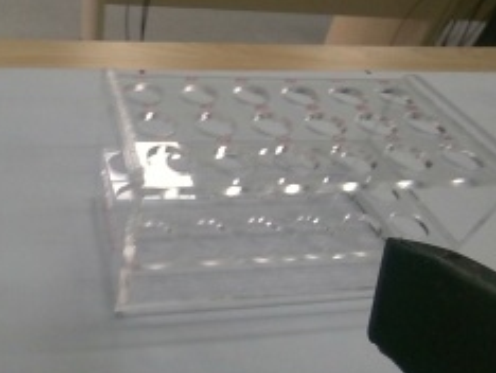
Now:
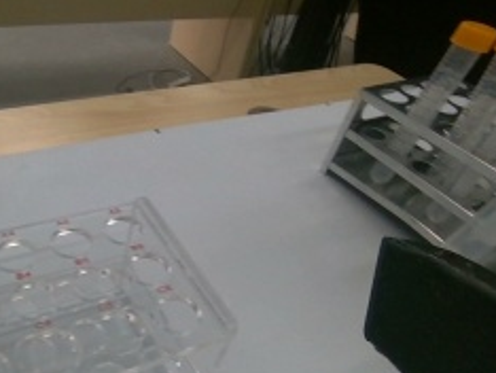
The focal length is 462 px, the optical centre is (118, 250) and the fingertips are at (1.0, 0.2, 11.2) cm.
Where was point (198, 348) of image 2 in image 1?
[469, 184]
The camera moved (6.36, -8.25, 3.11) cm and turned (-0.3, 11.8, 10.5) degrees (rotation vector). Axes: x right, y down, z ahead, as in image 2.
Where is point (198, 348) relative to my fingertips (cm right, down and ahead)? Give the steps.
Same point in image 1: (469, 184)
Lens distortion: small
Corrected for the turn = (469, 184) rotated by (0.3, -11.8, -10.5) degrees = (323, 142)
Parallax in y = 142 - 348 = -206 px
Pixels from centre = 142 - 250 = -108 px
Depth = (focal length * move down - pixels from centre * move ahead) / parallax = (462 * (-8.25) - (-108) * 3.11) / (-206) = (-3811.5 - (-335.88)) / (-206) = -3475.62 / (-206) = 16.9 cm
Right of the camera = (x - centre x) * depth / focal length = (198 - 118) * 16.9 / 462 = 2.9 cm
Down from the camera = (y - centre y) * depth / focal length = (348 - 250) * 16.9 / 462 = 3.6 cm
From the fingertips = (right, down, depth) - fingertips = (2.9, 3.6, 16.9) - (1.0, 0.2, 11.2) = (1.9, 3.4, 5.7) cm
Between the fingers? no
